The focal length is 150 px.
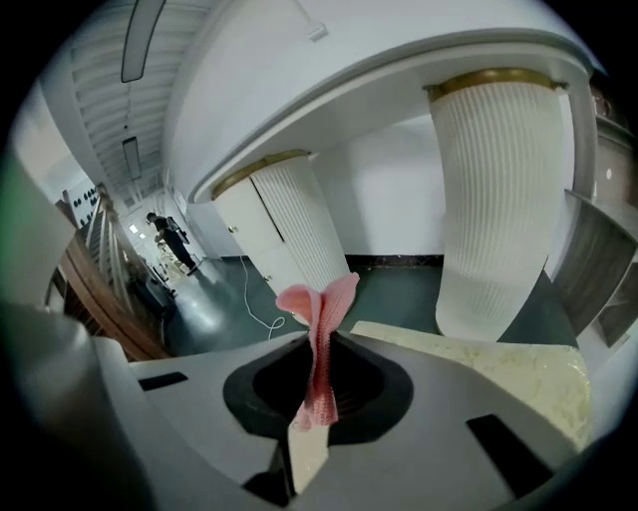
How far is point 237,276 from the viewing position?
5.298ft

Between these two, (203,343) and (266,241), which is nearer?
(266,241)

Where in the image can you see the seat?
(478, 363)

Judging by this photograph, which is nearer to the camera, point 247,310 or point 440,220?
point 440,220

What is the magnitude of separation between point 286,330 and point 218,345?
567 mm

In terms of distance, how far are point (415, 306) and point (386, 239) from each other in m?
0.383

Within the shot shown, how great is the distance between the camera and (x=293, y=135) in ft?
0.883

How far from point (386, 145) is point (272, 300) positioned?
1.127m

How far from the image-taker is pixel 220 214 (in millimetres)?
438

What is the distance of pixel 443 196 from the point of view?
20.38 inches

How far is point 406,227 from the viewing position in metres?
0.691

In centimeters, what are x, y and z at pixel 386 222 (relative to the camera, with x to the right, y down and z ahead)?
(33.7, -17.8, 73.5)

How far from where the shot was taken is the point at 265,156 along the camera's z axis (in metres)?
0.341

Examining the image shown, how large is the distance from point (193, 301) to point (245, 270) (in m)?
0.878

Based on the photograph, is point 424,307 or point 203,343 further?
point 203,343

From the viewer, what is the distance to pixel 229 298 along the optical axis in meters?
1.290

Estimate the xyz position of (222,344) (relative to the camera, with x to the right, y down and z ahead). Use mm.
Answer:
(-675, 606, 831)

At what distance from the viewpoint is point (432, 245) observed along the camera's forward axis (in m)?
0.667
